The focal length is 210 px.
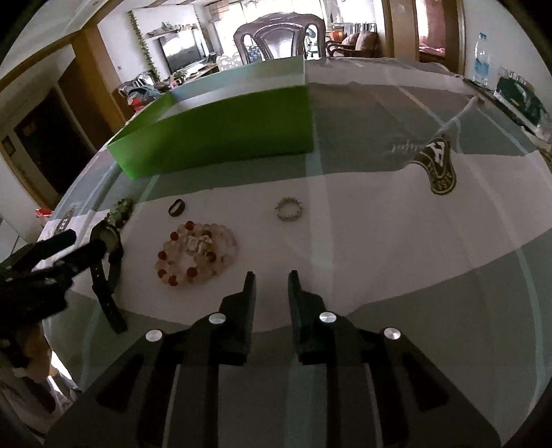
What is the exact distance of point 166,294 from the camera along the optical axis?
14.5cm

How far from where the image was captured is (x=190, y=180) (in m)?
0.230

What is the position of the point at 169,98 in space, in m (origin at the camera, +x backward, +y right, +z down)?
(-0.339, -0.210, -0.255)

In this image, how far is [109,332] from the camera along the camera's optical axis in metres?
0.130

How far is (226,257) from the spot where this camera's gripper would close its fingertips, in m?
0.044

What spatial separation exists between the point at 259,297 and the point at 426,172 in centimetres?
16.1

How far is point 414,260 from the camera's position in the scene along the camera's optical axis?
0.121m

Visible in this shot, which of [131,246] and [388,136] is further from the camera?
[388,136]

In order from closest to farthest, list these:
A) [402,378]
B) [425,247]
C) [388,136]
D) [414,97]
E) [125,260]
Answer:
[402,378] → [425,247] → [125,260] → [388,136] → [414,97]

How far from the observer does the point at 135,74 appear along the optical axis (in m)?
2.327

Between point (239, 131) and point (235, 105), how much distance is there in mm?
29

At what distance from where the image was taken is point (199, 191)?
0.696 ft

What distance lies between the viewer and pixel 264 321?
0.121m

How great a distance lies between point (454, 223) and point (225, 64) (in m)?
5.200

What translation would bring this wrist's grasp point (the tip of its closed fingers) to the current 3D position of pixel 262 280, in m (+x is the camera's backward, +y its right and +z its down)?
(-0.010, -0.008, 0.001)

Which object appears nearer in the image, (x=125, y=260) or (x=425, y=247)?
(x=425, y=247)

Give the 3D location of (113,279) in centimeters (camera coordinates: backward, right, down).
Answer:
(-16.0, -15.7, 5.5)

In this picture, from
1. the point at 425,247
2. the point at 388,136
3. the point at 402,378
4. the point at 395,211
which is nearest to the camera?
the point at 402,378

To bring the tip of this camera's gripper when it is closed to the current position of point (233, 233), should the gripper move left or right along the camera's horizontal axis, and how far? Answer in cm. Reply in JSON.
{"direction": "left", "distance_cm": 3.3}

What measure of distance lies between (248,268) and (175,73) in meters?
4.309

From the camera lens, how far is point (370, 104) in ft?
0.876

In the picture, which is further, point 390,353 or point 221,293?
point 221,293

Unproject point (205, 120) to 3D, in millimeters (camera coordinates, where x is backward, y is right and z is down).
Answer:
(-189, -68, -104)

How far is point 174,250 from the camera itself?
169 millimetres

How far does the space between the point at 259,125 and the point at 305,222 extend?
0.348ft

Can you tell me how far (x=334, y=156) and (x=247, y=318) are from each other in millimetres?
178

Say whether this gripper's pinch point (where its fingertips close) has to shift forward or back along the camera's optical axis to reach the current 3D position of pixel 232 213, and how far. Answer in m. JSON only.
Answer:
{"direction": "forward", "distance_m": 0.053}
